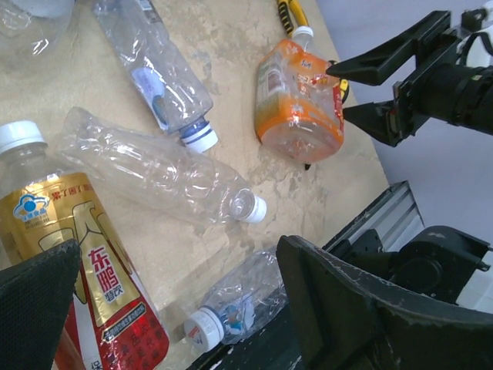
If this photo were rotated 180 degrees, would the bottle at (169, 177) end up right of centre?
yes

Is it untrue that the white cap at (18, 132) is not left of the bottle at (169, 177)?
yes

